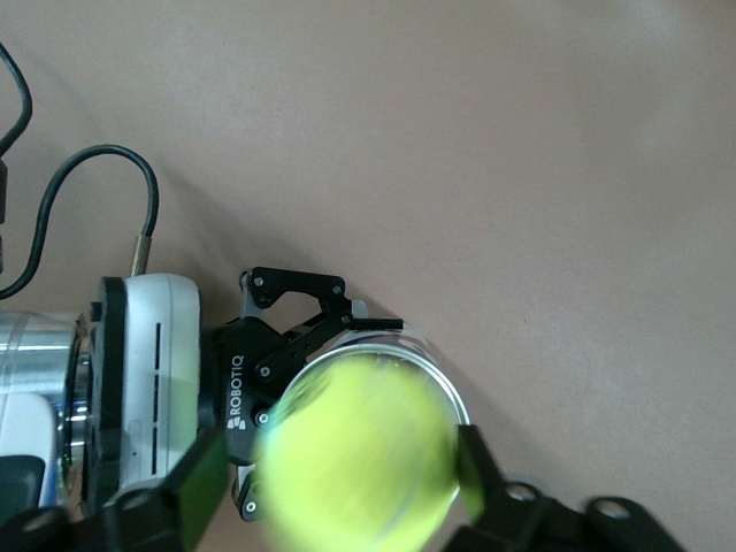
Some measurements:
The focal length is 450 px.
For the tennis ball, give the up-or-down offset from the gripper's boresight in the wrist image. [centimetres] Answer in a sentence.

Moving 0.5 centimetres down aligns it.

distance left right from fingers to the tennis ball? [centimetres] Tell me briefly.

From here, 0.6 centimetres right.

